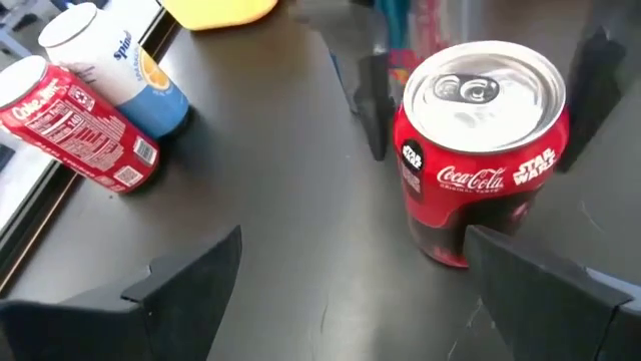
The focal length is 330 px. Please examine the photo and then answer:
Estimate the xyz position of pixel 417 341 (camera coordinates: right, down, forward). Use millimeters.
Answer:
(56, 94, 193)

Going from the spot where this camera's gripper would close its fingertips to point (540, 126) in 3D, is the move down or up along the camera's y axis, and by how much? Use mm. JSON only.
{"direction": "up", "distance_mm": 37}

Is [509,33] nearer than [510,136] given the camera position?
No

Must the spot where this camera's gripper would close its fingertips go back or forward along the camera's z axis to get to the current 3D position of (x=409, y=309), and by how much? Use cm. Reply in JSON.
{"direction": "forward", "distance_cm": 9.3}

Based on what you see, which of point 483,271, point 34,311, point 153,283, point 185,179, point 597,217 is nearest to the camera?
point 34,311

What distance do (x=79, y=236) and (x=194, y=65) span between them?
0.234 meters

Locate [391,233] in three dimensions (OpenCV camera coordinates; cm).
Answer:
(4.8, 3.5, 23.0)

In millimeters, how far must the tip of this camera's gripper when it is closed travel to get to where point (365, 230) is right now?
130

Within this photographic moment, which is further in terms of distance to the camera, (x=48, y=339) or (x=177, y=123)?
(x=177, y=123)

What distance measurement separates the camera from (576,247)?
0.633 feet

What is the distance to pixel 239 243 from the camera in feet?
0.351

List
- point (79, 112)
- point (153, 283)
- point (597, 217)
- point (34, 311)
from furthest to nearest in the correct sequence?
1. point (79, 112)
2. point (597, 217)
3. point (153, 283)
4. point (34, 311)

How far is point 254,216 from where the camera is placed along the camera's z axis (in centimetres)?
27.1

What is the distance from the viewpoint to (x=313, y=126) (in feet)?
0.986

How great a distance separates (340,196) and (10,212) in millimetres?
355

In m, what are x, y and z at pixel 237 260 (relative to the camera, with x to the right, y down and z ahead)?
(-0.028, 0.025, 0.104)

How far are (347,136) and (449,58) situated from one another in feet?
0.528

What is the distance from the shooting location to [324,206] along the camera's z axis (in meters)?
0.256

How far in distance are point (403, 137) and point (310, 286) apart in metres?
0.142

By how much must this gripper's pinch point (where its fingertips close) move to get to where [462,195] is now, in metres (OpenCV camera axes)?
(0.041, -0.015, 0.010)

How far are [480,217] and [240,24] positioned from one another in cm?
40.2

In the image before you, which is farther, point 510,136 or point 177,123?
point 177,123

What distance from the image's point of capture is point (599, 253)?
0.617 feet

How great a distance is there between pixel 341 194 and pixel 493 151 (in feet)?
0.525

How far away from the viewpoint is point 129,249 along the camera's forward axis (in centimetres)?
29.1

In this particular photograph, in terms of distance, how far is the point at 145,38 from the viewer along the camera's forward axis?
1.476 feet

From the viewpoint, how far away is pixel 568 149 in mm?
126
